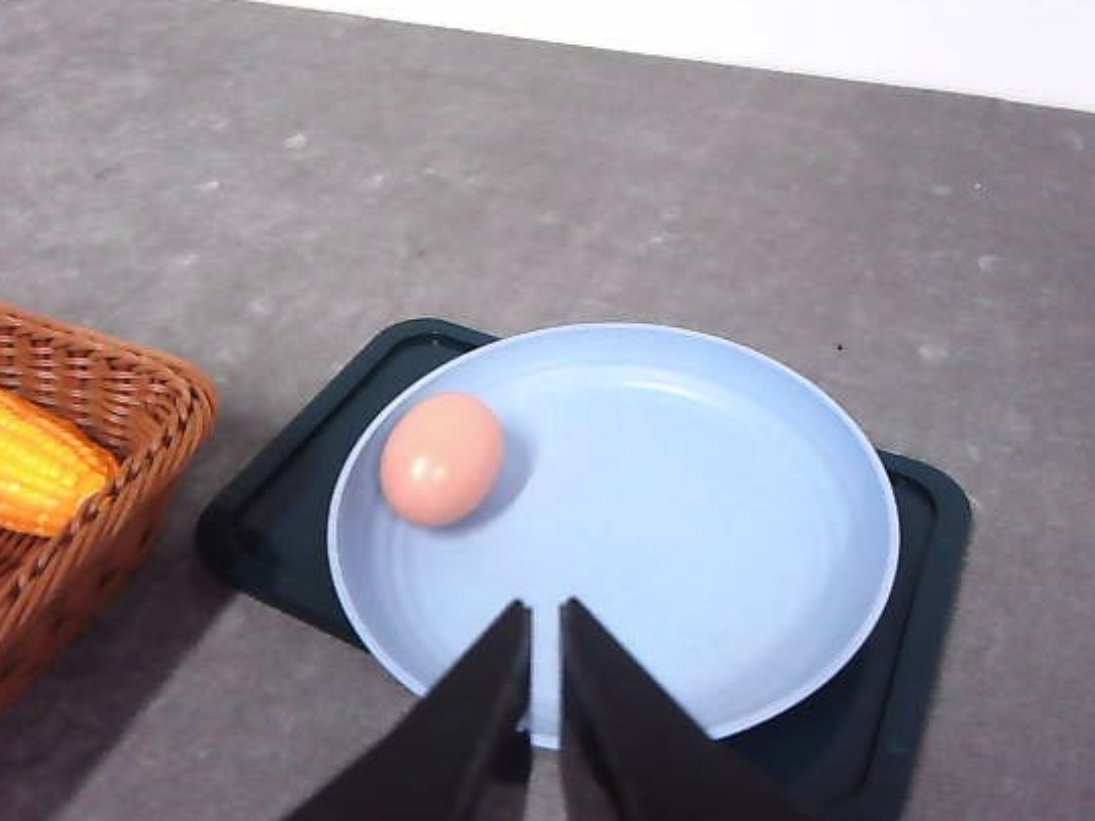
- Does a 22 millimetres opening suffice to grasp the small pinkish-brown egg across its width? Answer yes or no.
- no
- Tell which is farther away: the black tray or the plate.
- It would be the plate.
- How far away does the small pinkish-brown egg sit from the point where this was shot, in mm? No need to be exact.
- Estimated at 330 millimetres.
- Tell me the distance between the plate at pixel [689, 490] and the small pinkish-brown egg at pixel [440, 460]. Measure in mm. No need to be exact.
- About 99 millimetres apart.
